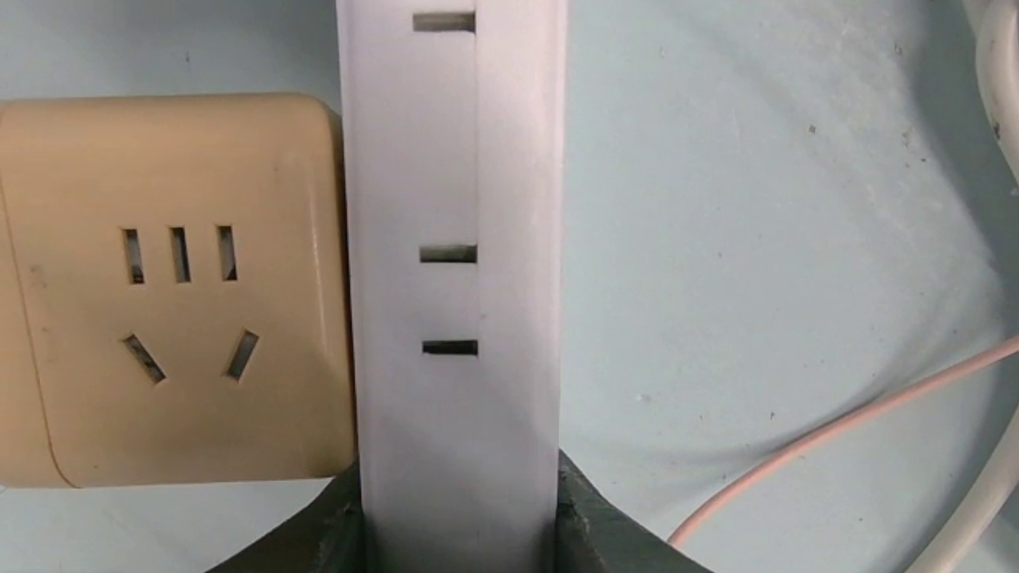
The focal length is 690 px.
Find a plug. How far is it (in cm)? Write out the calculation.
Position in the image: (129, 229)
Opposite edges: (118, 99), (138, 482)
Span in the image = sqrt((138 - 118)**2 + (482 - 99)**2) = 384 px
Actual span ~ 5.4 cm
Distance from the camera = focal length * actual span / span in the image = 690 * 5.4 / 384 = 9.7 cm
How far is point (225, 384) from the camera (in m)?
0.098
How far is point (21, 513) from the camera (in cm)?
23.0
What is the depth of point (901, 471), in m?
0.171
